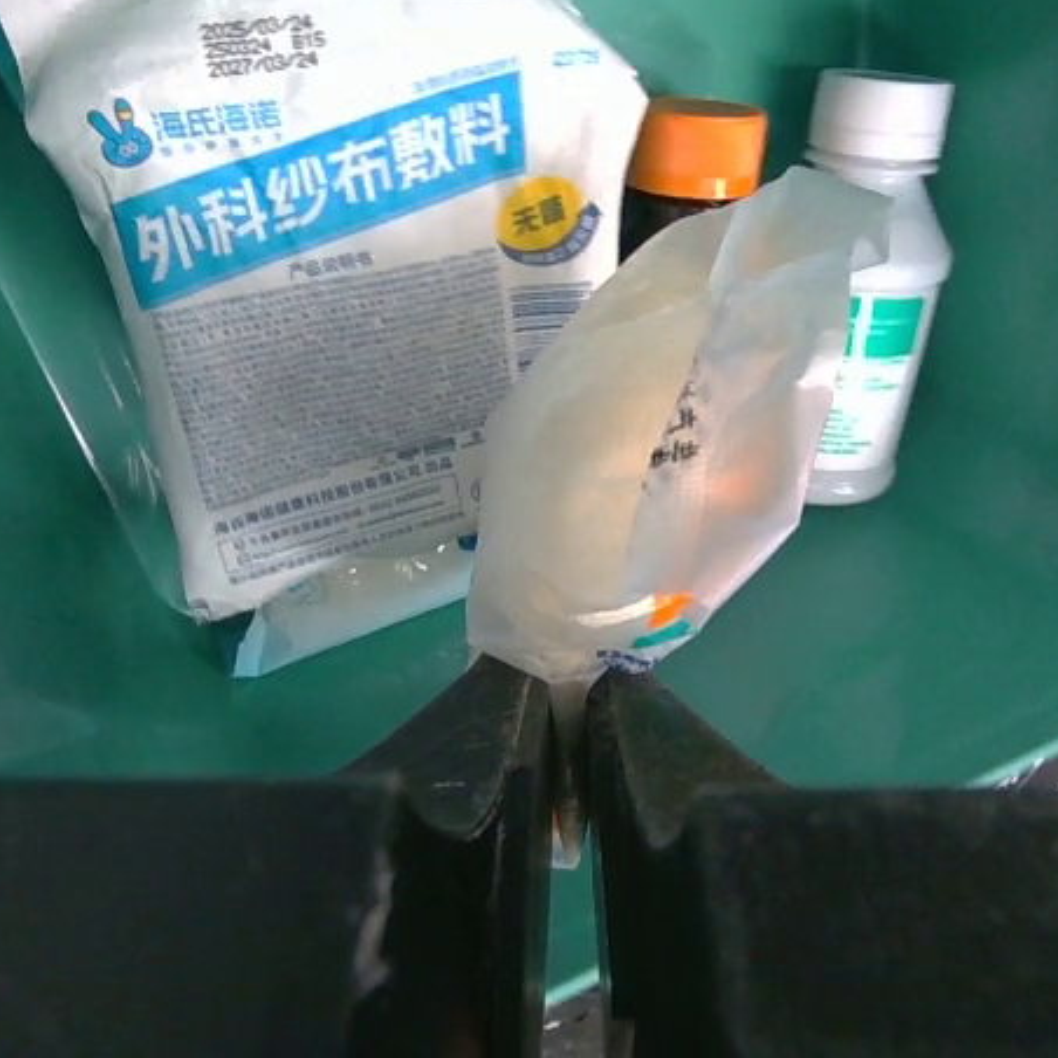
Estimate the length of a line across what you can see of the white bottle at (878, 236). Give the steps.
Real span: about 10.0 cm
Edge pixels: (878, 73), (878, 495)
Span in pixels = 495 - 73 = 422 px
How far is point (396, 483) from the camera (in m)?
0.18
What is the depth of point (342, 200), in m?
0.15
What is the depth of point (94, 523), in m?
0.20
